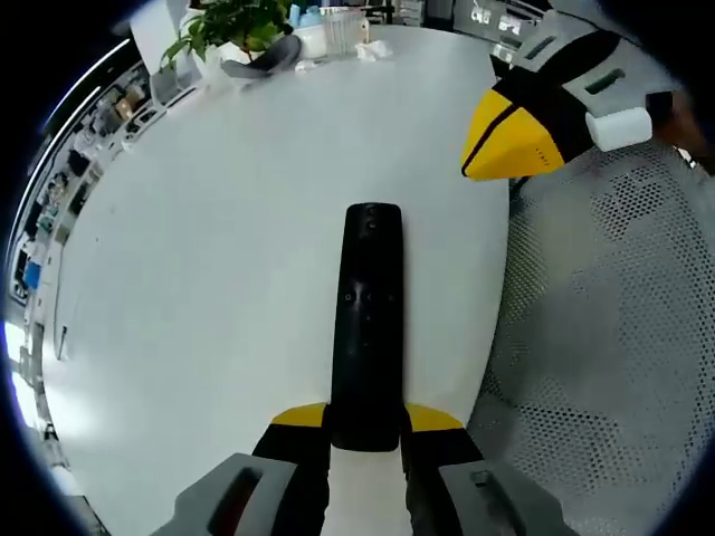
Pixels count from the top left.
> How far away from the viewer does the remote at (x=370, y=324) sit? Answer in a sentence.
From the lens, the remote at (x=370, y=324) is about 4.5 inches away.
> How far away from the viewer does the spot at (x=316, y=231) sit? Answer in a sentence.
From the lens, the spot at (x=316, y=231) is about 6.4 inches away.
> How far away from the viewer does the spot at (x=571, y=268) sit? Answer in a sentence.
From the lens, the spot at (x=571, y=268) is about 4.5 inches away.
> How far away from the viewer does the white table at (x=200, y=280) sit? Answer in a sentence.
From the lens, the white table at (x=200, y=280) is about 6.0 inches away.
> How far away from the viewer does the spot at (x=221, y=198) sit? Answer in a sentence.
From the lens, the spot at (x=221, y=198) is about 7.1 inches away.
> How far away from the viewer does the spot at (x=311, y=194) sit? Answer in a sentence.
From the lens, the spot at (x=311, y=194) is about 6.8 inches away.
